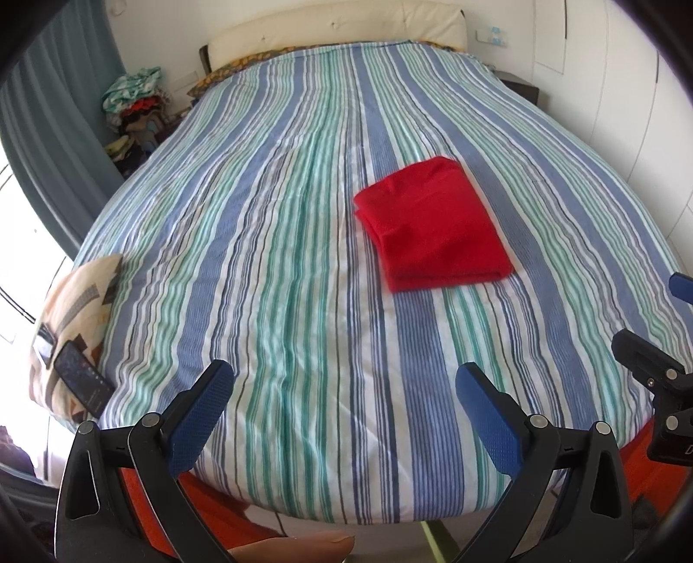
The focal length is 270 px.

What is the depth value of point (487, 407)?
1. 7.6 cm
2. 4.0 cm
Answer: 1
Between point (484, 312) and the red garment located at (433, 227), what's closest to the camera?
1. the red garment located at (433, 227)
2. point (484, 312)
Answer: 2
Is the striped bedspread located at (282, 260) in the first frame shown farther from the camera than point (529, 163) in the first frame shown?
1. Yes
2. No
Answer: 2
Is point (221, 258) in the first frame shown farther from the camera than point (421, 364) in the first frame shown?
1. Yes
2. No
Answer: 1
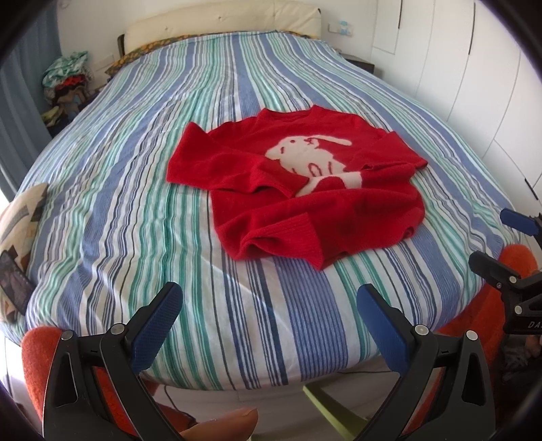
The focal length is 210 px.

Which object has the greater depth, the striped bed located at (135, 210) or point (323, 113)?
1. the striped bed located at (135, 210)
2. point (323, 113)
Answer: 2
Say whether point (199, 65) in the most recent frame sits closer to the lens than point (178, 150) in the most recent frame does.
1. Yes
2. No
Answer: 2
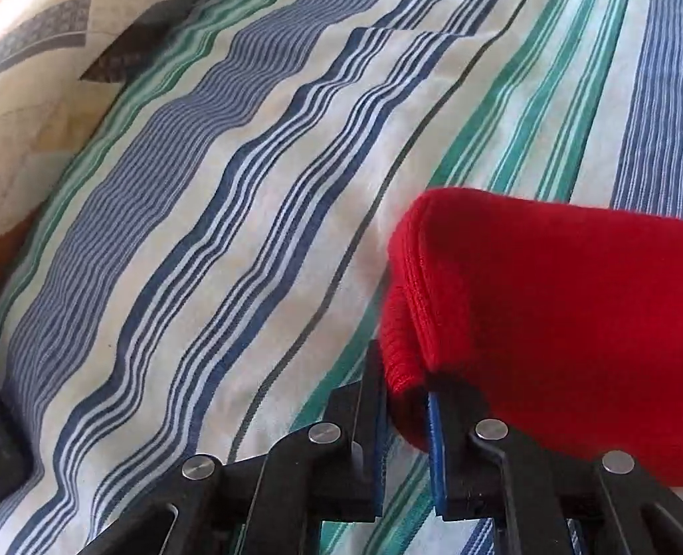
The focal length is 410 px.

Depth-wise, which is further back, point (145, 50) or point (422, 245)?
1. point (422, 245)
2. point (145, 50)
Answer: 2
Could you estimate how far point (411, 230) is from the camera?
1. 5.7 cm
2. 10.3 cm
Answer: 2
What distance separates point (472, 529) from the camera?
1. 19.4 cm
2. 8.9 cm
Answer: 2
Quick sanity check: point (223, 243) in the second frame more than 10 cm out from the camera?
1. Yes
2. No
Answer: 1
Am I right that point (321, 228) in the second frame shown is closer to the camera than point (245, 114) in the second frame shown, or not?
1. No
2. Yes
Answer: 2
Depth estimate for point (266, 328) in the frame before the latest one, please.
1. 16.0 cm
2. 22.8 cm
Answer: 2
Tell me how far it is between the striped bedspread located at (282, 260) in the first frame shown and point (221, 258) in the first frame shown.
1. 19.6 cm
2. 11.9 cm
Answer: 2
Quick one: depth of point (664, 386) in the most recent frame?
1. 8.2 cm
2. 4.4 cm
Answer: 1
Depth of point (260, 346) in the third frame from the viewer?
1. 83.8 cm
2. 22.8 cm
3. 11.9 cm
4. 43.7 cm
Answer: 3
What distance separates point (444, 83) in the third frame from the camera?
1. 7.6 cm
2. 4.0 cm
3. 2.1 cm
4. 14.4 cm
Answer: 4
